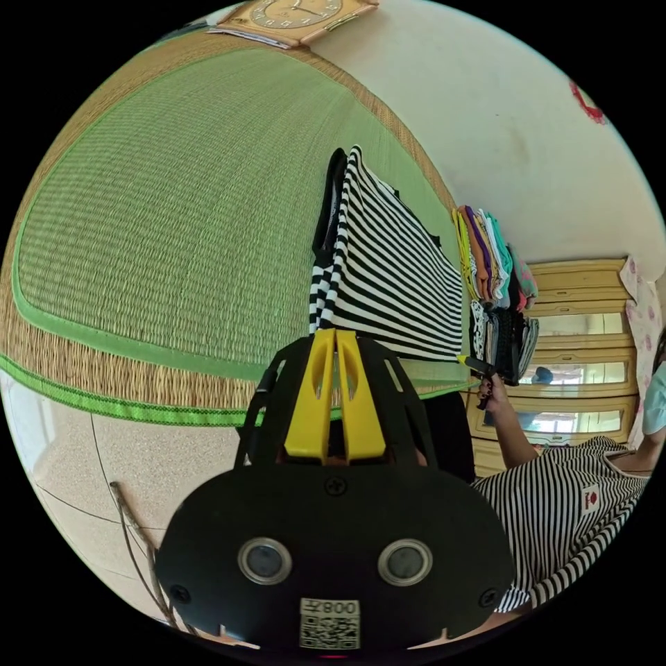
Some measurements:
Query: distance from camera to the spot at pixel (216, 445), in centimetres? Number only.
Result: 63.8
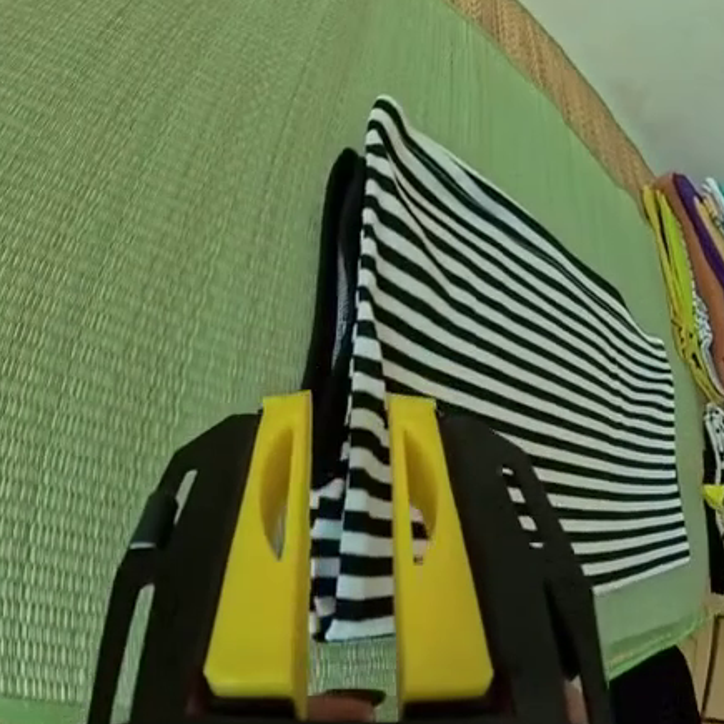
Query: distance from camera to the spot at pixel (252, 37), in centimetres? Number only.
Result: 32.1
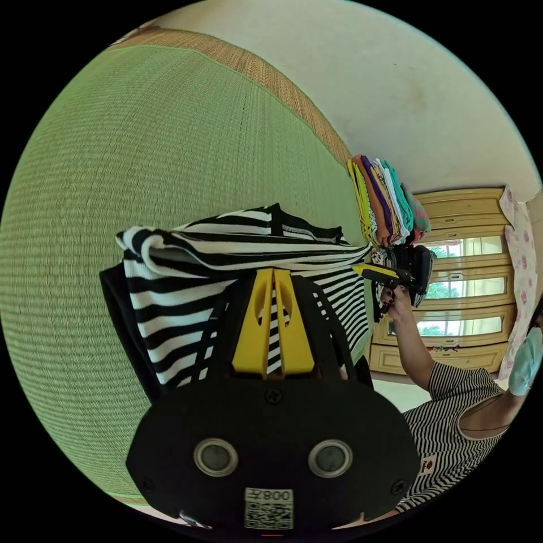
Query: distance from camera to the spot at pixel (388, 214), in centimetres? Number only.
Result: 60.1
